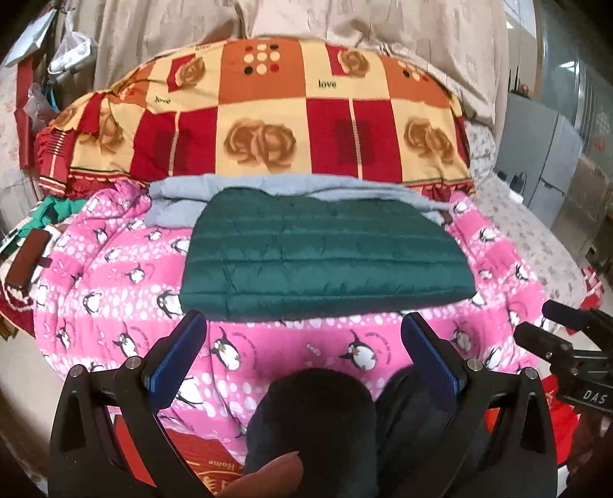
- What's the depth to the spot at pixel (x=205, y=176)? A rough figure will do.
- approximately 56 cm
- What's the depth of the spot at pixel (x=264, y=344) in this frame? A rough figure will do.
- approximately 30 cm
- If I drew a straight line from the pink penguin blanket @ (x=115, y=299) to the spot at pixel (x=402, y=401), how long would it be? A rough figure will do. If something is missing from the image, reply 'N/A'.
- approximately 48 cm
